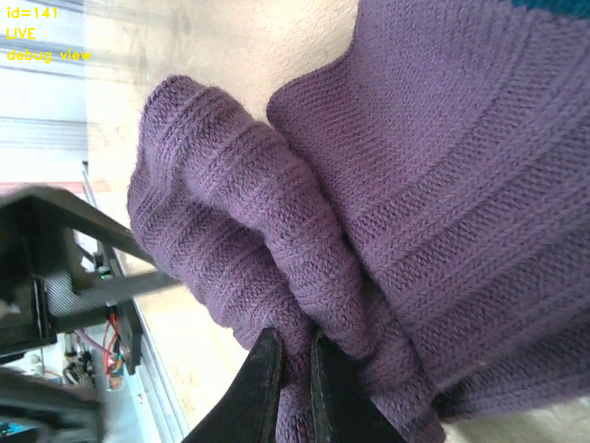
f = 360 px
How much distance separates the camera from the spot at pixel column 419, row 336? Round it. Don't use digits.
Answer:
eight centimetres
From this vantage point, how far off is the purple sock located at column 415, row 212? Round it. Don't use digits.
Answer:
eight centimetres
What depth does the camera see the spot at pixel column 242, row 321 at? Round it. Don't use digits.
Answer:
nine centimetres
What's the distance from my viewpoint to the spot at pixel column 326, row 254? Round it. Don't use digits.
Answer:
eight centimetres
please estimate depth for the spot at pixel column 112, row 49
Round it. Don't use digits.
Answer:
thirty-six centimetres
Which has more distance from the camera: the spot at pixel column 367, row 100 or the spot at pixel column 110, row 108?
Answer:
the spot at pixel column 110, row 108
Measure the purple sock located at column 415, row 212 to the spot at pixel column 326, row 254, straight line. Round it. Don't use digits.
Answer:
two centimetres
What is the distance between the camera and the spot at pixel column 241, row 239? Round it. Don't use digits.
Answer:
nine centimetres
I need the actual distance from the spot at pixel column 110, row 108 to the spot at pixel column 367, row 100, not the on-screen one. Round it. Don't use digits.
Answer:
thirty-nine centimetres
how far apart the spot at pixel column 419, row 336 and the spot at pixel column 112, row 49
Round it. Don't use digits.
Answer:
forty centimetres
